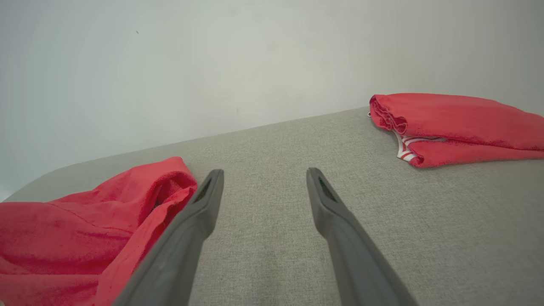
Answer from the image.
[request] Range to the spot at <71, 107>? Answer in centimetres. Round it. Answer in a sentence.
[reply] I'd say 62 cm.
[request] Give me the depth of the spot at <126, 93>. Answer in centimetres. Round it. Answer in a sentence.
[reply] I'd say 59 cm.
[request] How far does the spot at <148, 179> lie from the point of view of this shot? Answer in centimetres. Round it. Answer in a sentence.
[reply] I'd estimate 25 cm.
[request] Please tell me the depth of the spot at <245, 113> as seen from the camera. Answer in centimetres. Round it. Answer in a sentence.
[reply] It's roughly 60 cm from the lens.
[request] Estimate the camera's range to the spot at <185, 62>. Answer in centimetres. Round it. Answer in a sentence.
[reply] I'd say 54 cm.
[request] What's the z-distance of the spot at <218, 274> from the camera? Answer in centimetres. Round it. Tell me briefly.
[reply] Around 18 cm.
